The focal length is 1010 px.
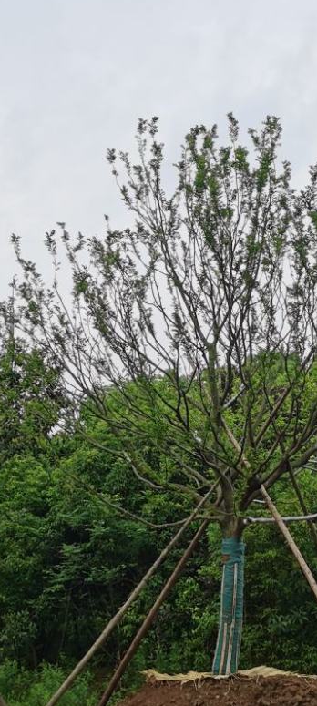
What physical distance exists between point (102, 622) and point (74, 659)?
2.21ft

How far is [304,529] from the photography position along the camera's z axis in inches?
466

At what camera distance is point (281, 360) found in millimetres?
9860

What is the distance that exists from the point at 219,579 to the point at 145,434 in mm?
3137

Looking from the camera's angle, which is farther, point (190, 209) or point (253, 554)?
point (253, 554)

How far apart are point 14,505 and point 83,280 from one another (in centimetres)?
584

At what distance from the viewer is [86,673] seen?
1363 cm

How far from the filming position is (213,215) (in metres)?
9.50

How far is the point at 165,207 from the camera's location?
9764 mm

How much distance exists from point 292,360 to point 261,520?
5.22 feet

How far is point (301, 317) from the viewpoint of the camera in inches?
374

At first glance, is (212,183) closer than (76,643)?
Yes

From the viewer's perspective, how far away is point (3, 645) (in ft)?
49.1

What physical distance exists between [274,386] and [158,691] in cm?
320

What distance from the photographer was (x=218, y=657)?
10.0m

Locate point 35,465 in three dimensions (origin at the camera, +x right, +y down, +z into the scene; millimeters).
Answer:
(-1835, 1696, 15282)

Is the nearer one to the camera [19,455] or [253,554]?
[253,554]

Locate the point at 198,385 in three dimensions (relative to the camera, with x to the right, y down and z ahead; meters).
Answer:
(0.41, 0.34, 10.37)

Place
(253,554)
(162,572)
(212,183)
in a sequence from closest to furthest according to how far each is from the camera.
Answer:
1. (212,183)
2. (253,554)
3. (162,572)

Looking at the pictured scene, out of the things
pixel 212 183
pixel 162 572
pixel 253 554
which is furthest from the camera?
pixel 162 572

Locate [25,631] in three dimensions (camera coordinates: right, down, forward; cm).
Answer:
(-186, 395, 1448)

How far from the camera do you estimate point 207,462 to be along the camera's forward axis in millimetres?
10060

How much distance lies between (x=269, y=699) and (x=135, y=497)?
5869 mm
